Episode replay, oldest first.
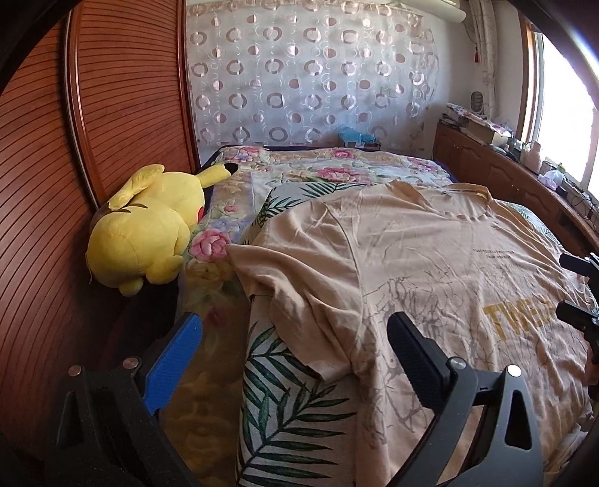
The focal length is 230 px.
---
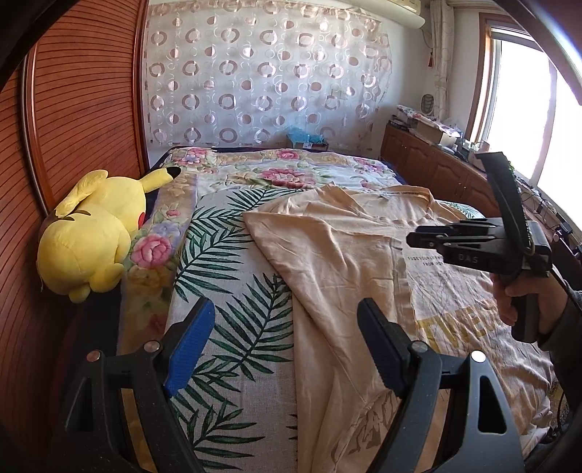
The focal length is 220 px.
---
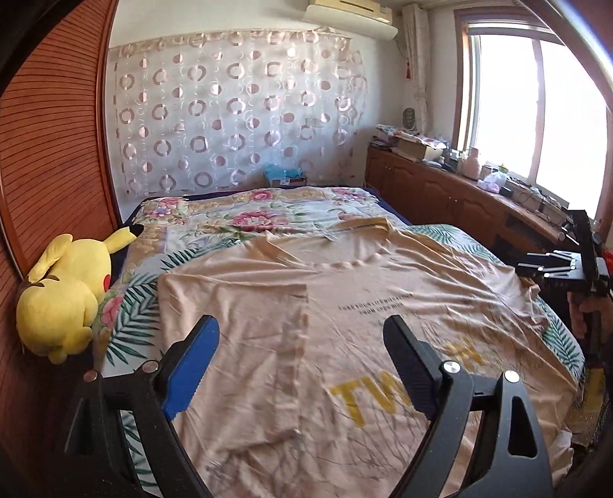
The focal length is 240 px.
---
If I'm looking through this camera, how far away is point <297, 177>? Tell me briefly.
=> Estimated at 1885 millimeters.
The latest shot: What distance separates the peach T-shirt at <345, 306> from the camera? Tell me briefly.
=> The peach T-shirt at <345, 306> sits about 265 millimeters away.
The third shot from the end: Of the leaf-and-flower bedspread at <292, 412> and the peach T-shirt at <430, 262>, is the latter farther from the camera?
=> yes
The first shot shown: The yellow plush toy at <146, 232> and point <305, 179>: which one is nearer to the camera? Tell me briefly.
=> Should be the yellow plush toy at <146, 232>.
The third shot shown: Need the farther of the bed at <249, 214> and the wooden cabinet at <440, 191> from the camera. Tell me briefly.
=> That would be the wooden cabinet.
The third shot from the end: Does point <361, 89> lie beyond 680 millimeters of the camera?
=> yes
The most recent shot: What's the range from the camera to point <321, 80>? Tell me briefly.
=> That's 1596 millimeters.
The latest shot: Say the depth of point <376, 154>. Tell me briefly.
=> About 1974 millimeters.
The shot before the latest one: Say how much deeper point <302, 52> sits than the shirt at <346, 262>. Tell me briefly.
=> Point <302, 52> is 1124 millimeters farther back.
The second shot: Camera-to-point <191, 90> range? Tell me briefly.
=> Approximately 1420 millimeters.
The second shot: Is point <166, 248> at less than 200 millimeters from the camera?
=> no
